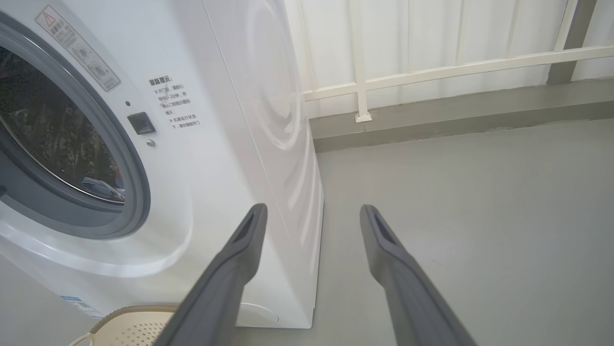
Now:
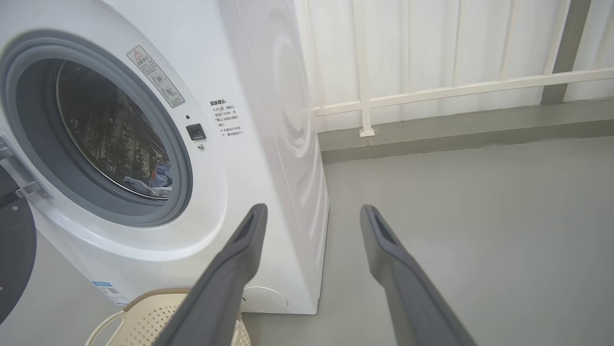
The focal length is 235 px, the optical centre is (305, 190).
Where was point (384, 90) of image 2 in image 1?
[381, 70]
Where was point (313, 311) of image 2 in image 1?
[308, 325]
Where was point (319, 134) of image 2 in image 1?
[311, 121]
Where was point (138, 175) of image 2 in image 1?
[103, 174]
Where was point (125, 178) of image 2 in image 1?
[85, 179]
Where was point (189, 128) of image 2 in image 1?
[132, 118]
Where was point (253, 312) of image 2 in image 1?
[240, 326]
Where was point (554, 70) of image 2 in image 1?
[565, 46]
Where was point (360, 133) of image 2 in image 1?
[356, 118]
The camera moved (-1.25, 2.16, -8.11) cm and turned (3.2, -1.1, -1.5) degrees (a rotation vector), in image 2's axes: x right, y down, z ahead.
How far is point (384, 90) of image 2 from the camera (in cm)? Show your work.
Same point in image 1: (381, 70)
Lens distortion: small
Without the rotation = (381, 70) rotated by (-3.2, 1.1, 1.5) degrees = (387, 87)
Disparity in x = 387 − 384 = 3 px, too small to triangulate
Depth ≈ 120.6 cm
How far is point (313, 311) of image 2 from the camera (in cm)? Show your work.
Same point in image 1: (308, 325)
Lens distortion: small
Without the rotation = (308, 325) rotated by (-3.2, 1.1, 1.5) degrees = (309, 343)
Disparity in y = 343 − 311 = 32 px
Pixels from centre = 343 − 190 = 153 px
Depth = (focal length × move down − pixels from centre × move ahead) / disparity = (235 × 2.16 − 153 × (-8.11)) / 32 = (507.6 − (-1240.83)) / 32 = 1748.43 / 32 = 54.6 cm
